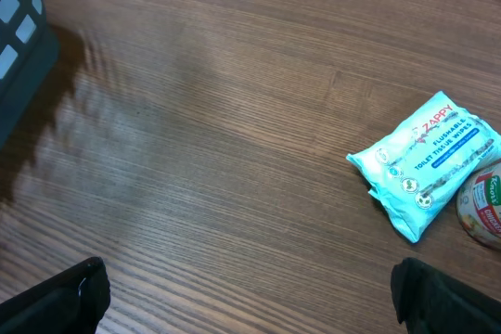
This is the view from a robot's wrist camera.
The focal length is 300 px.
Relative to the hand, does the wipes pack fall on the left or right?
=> right
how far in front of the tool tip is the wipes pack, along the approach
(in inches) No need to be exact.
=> 6
